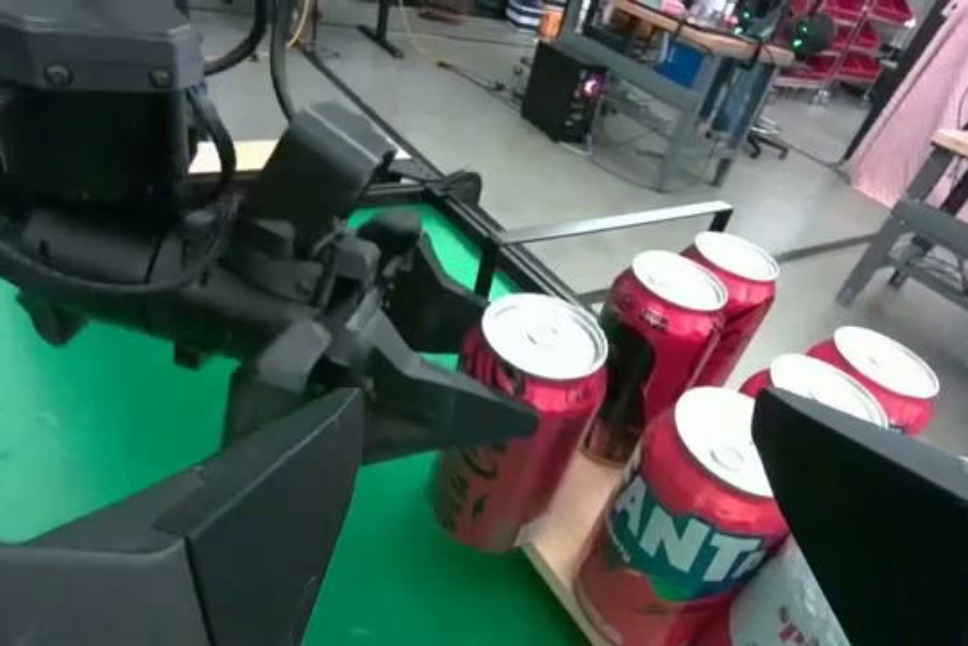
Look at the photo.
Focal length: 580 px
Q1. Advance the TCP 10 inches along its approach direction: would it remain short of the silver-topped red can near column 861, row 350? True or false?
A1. False

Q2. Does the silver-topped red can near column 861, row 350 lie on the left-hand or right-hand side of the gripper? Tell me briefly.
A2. My answer: right.

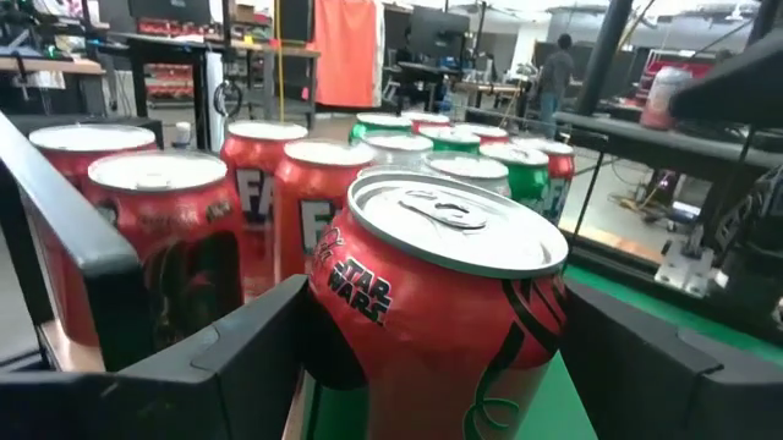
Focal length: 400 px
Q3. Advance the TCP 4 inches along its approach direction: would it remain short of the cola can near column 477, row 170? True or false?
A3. True

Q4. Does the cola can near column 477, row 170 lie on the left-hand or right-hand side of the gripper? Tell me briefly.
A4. My answer: right.

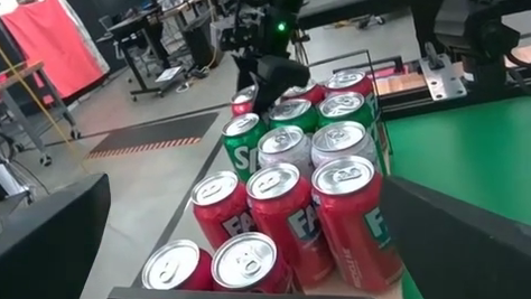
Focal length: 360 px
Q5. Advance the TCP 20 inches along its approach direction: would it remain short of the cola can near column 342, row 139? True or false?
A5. False

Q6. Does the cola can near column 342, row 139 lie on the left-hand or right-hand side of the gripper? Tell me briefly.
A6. My answer: right.

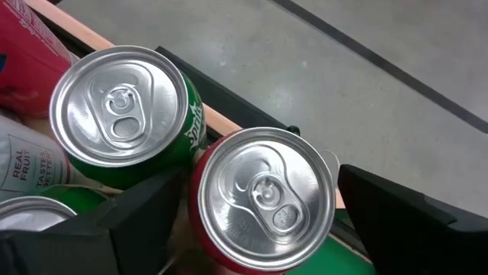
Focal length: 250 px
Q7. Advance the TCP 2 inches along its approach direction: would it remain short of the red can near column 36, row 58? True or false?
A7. True

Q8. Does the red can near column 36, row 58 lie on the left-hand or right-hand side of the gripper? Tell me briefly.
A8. My answer: left.

